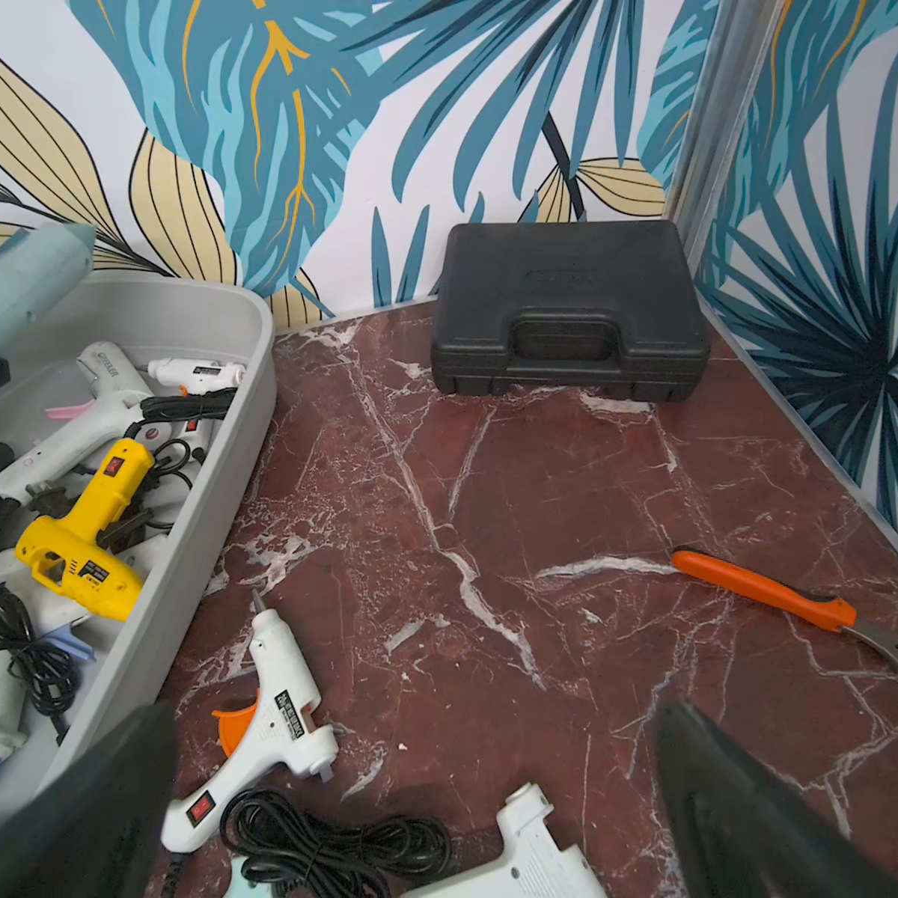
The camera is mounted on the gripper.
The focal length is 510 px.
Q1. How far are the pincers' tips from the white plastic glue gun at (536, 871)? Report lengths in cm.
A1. 24.5 cm

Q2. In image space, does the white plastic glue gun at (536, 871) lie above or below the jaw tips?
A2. below

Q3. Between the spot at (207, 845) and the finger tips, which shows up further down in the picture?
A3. the spot at (207, 845)

